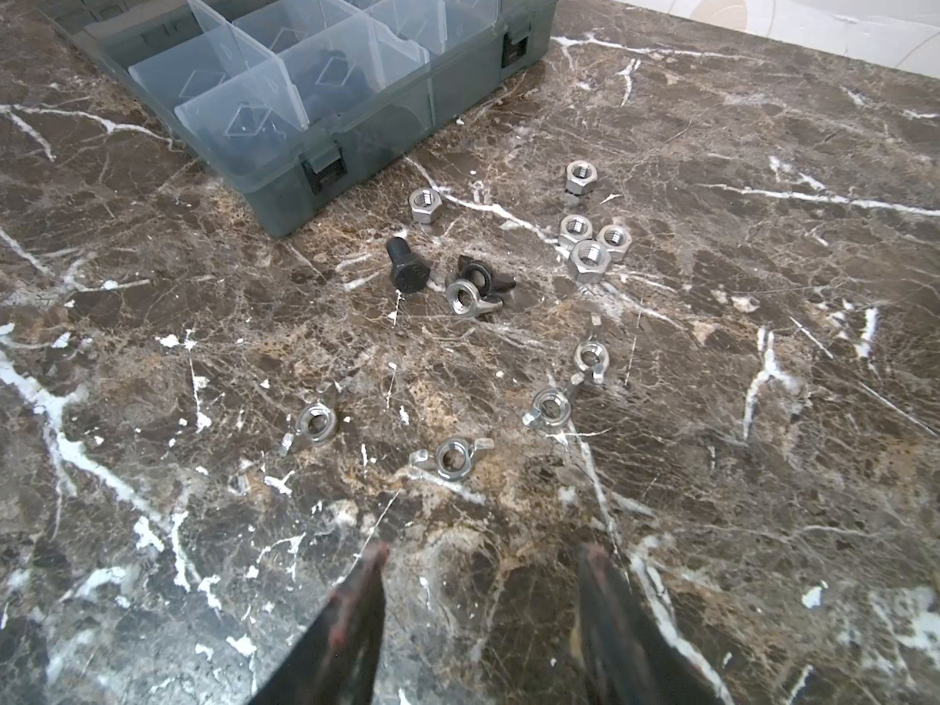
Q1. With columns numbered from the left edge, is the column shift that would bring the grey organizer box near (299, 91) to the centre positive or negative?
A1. Positive.

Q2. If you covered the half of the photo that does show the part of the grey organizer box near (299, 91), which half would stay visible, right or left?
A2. Right.

